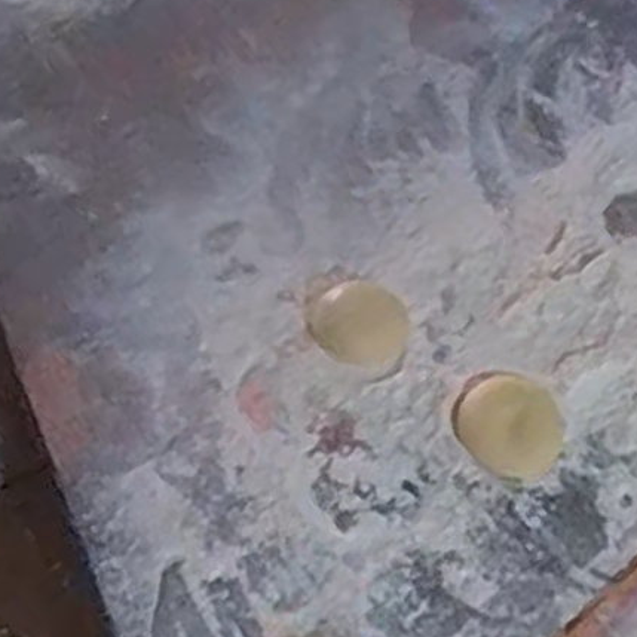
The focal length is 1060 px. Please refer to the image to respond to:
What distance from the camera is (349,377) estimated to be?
0.59 meters

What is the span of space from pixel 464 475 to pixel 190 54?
354 millimetres

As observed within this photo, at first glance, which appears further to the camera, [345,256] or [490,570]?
[345,256]

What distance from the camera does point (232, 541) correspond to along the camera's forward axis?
1.768 ft

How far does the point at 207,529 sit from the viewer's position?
0.54m

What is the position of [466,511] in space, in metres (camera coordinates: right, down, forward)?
(0.077, 0.100, 0.548)

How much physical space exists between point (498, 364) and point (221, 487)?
0.17 m

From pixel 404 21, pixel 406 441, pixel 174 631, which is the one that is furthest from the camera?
pixel 404 21

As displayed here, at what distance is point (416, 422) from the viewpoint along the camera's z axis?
57.3 centimetres

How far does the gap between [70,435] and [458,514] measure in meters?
0.20

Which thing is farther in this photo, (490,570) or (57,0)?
(57,0)

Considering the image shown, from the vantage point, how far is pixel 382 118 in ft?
2.28

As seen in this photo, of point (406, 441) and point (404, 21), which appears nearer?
point (406, 441)

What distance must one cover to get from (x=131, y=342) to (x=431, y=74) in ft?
0.90

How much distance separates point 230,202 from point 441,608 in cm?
27.7

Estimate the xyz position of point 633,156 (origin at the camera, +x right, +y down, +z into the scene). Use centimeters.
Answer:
(20.2, -10.4, 67.0)

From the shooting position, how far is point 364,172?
0.67 meters

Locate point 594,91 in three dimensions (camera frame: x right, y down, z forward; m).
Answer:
(0.186, -0.153, 0.704)

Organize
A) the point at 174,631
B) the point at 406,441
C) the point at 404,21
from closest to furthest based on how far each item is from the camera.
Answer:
the point at 174,631 < the point at 406,441 < the point at 404,21

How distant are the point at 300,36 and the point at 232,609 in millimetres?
399

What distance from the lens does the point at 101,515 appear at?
54.6cm

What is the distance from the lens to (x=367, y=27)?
732 mm

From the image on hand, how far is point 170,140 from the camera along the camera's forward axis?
685mm
